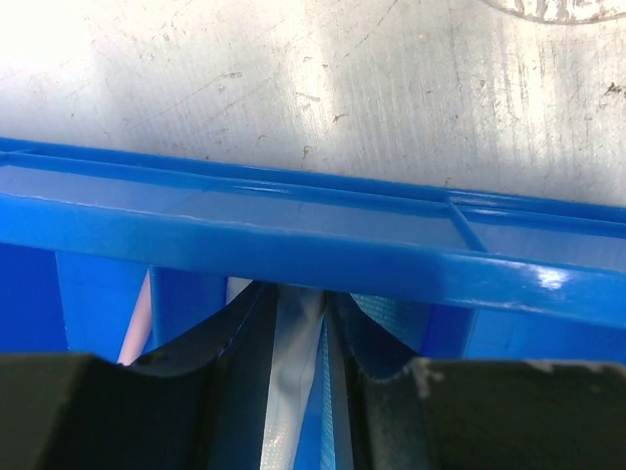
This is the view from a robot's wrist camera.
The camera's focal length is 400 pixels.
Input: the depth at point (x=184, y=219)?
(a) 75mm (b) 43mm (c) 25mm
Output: a
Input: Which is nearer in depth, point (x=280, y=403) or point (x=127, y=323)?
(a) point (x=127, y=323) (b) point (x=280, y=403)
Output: b
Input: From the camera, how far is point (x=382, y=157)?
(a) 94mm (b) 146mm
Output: b
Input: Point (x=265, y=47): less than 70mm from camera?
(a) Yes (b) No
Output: b
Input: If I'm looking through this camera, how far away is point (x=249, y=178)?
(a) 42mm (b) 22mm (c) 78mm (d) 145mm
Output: d
